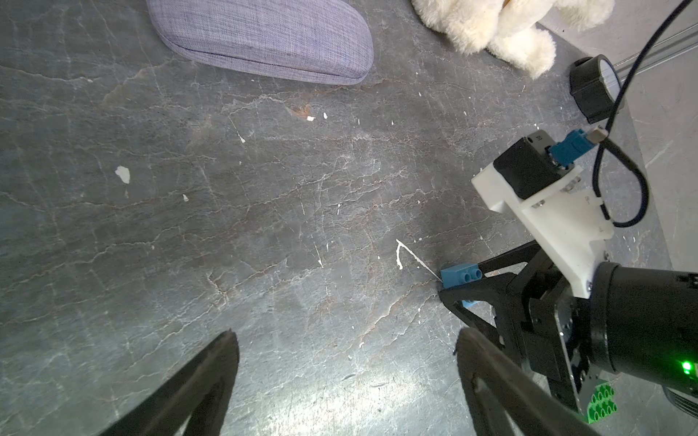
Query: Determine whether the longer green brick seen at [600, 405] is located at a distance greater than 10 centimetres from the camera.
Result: Yes.
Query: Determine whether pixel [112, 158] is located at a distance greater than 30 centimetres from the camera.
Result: No.
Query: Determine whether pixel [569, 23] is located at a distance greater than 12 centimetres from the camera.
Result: Yes.
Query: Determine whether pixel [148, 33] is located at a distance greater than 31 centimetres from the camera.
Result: No.
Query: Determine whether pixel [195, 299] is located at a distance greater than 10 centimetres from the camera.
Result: Yes.
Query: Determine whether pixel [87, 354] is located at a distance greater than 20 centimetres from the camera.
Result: No.
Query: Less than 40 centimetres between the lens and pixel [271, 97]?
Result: Yes.
